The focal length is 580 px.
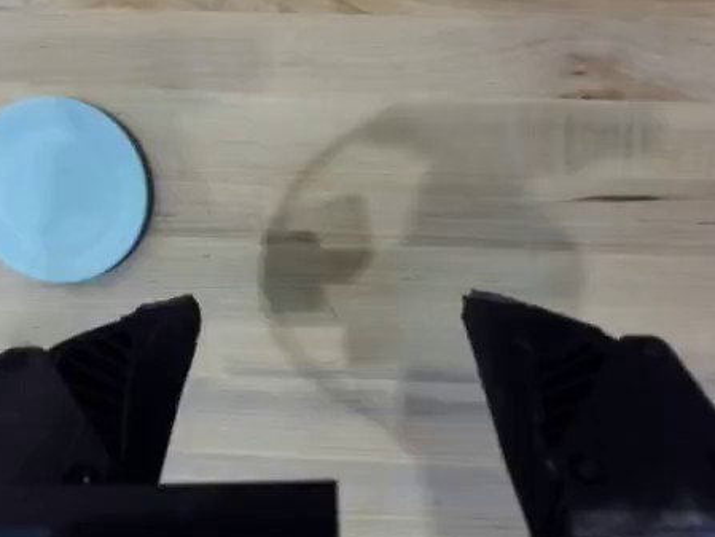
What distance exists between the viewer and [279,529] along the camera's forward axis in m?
0.091

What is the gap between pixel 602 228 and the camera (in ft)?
1.203

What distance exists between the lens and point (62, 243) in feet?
1.173

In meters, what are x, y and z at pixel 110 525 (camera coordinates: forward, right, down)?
(0.092, -0.040, 0.041)

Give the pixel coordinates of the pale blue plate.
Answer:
(58, 188)

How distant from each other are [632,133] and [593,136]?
0.077 feet

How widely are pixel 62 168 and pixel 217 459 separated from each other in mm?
213

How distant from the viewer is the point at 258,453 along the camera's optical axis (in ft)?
1.271

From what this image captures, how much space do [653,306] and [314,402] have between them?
0.223 meters

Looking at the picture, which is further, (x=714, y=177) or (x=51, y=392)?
(x=714, y=177)

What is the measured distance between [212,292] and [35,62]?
0.177 meters

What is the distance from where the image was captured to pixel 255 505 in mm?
93

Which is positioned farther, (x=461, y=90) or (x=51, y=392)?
(x=461, y=90)

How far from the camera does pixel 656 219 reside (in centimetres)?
36.6

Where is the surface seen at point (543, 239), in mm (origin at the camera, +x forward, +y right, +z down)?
(367, 115, -18)

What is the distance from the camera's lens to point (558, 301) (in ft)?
1.227

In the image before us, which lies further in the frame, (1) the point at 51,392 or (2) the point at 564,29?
(2) the point at 564,29

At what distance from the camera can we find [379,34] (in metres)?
0.346
